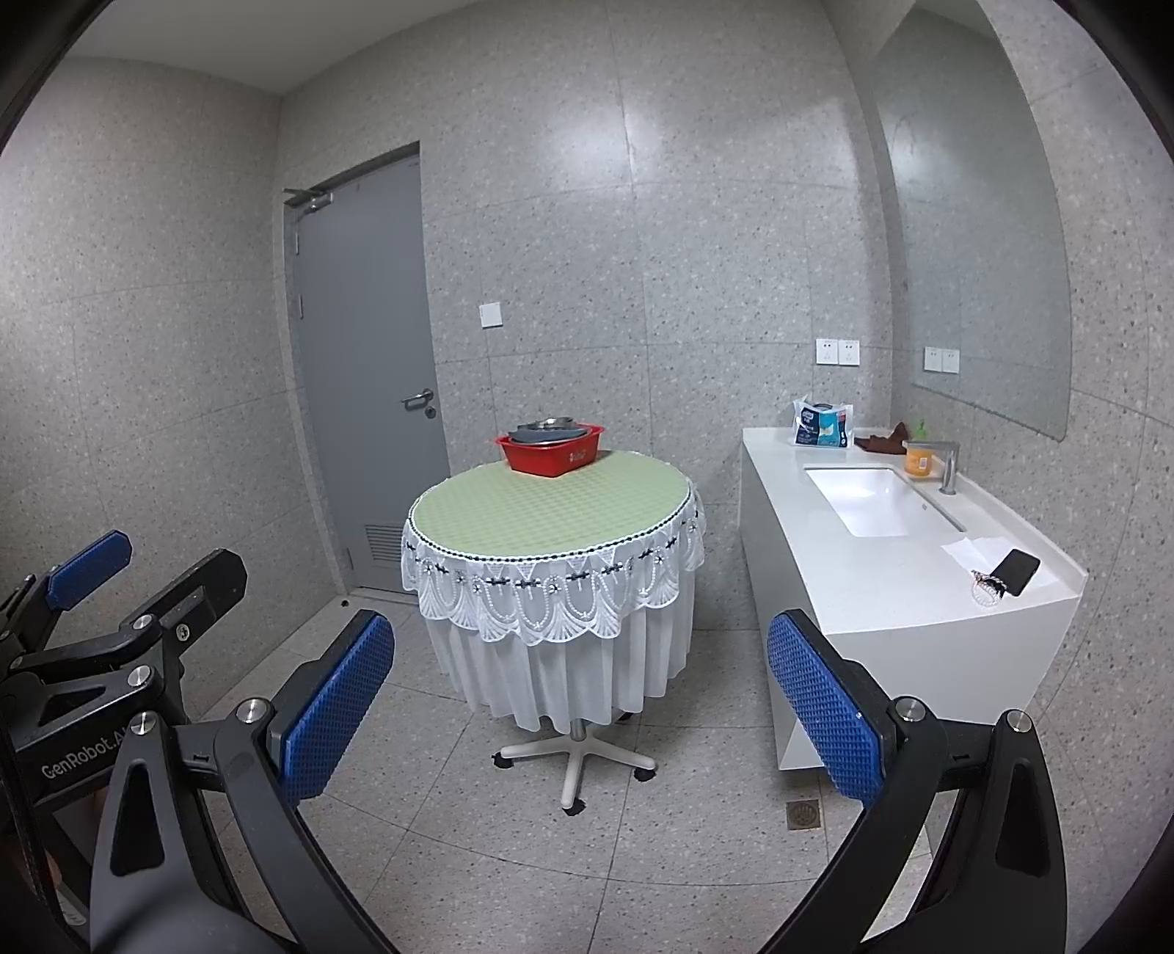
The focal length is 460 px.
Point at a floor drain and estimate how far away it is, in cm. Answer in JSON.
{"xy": [800, 813], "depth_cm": 105.2}
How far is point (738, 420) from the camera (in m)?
1.814
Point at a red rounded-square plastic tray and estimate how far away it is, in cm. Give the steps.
Location: (560, 459)
Endpoints: (506, 459), (597, 447)
Size in the image = sqrt((597 - 506)^2 + (459 - 447)^2) = 92 px
Actual size ≈ 24.6 cm
Distance from the camera = focal length * actual size / size in the image = 460 * 24.6 / 92 = 123.0 cm
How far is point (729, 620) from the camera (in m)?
2.127
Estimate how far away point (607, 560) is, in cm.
81.7
